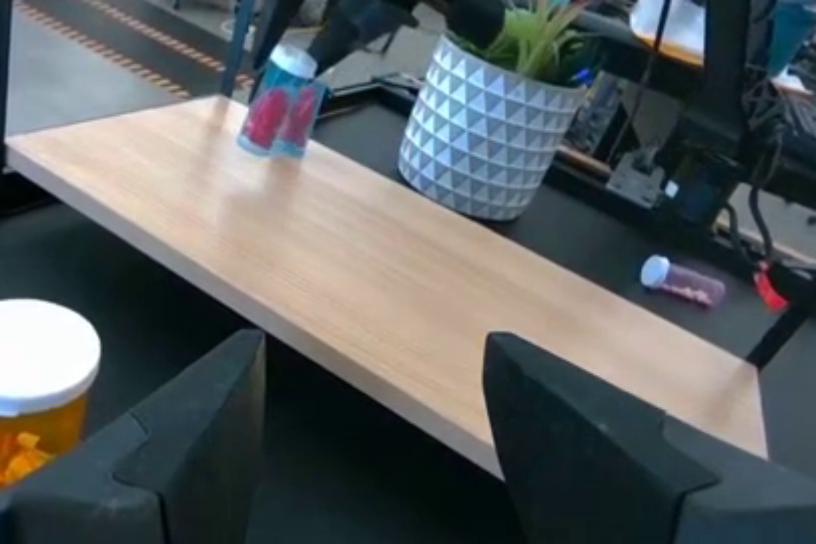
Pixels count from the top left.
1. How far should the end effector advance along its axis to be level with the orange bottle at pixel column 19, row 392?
Around 5.8 centimeters to go.
